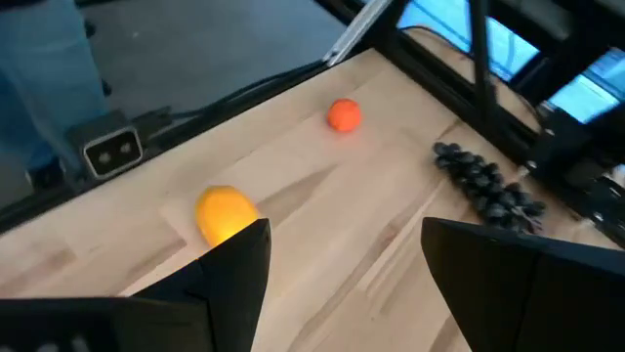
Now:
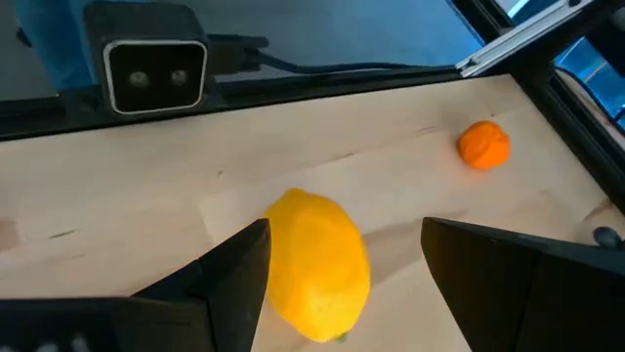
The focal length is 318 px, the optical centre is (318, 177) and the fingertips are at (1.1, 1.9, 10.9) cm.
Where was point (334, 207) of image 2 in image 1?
[232, 190]
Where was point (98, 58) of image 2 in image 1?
[80, 156]
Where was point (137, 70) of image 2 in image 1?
[102, 153]
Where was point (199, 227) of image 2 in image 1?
[163, 225]
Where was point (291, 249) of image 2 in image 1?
[209, 219]
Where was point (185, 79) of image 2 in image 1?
[128, 148]
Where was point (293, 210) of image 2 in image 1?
[205, 199]
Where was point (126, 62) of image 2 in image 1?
[95, 151]
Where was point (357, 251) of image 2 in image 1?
[250, 212]
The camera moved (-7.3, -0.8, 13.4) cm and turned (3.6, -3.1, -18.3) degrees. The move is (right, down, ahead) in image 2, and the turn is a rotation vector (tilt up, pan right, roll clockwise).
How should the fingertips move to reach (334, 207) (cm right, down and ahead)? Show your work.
Match in image 1: (232, 190)
Lens distortion: small
Without the rotation = (232, 190) rotated by (-3.6, 3.1, 18.3) degrees = (247, 185)
Disparity in x = 247 − 334 = -87 px
Pixels from centre = 247 − 318 = -71 px
Depth = (focal length × move right − pixels from centre × move ahead) ÷ disparity = (318 × (-7.3) − (-71) × 13.4) ÷ (-87) = (-2321.4 − (-951.4)) ÷ (-87) = -1370 ÷ (-87) = 15.7 cm
Right of the camera = (x − centre x) × depth ÷ focal length = (334 − 318) × 15.7 ÷ 318 = 0.8 cm
Down from the camera = (y − centre y) × depth ÷ focal length = (207 − 177) × 15.7 ÷ 318 = 1.5 cm
From the fingertips = (right, down, depth) − fingertips = (0.8, 1.5, 15.7) − (1.1, 1.9, 10.9) = (-0.3, -0.4, 4.8) cm
Between the fingers? no
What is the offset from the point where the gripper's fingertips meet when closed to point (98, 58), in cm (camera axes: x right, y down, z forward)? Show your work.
Match in image 1: (80, 156)
Lens distortion: small
Without the rotation = (80, 156) rotated by (-3.6, 3.1, 18.3) degrees = (122, 108)
Disparity in y = 108 − 58 = 50 px
Pixels from centre = 108 − 177 = -69 px
Depth = (focal length × move down − pixels from centre × move ahead) ÷ disparity = (318 × (-0.8) − (-69) × 13.4) ÷ 50 = (-254.4 − (-924.6)) ÷ 50 = 670.2 ÷ 50 = 13.4 cm
Right of the camera ≈ -9.4 cm
Down from the camera ≈ -5.1 cm
From the fingertips = (right, down, depth) − fingertips = (-9.4, -5.1, 13.4) − (1.1, 1.9, 10.9) = (-10.5, -7.0, 2.5) cm
Between the fingers? no
